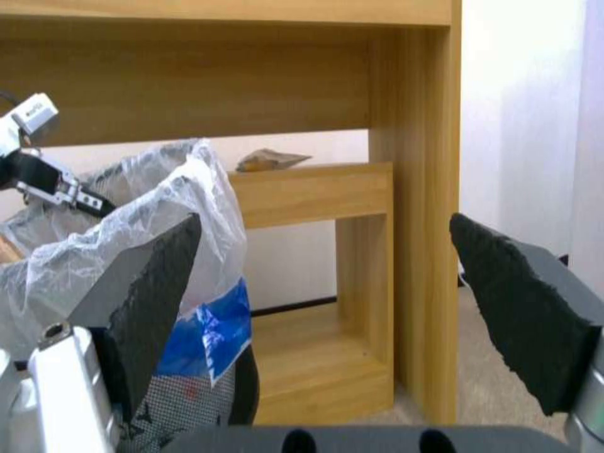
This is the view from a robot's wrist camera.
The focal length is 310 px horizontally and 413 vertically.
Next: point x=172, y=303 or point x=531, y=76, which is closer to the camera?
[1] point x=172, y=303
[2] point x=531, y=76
[1]
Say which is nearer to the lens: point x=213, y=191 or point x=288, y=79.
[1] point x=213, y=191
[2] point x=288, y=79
[1]
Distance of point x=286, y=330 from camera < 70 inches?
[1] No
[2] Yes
[2]
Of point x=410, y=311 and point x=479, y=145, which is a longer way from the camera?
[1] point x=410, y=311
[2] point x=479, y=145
[2]
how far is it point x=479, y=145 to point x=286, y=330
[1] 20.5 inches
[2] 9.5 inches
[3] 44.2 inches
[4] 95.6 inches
[3]
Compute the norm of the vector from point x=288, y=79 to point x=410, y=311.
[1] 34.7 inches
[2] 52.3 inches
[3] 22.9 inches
[3]
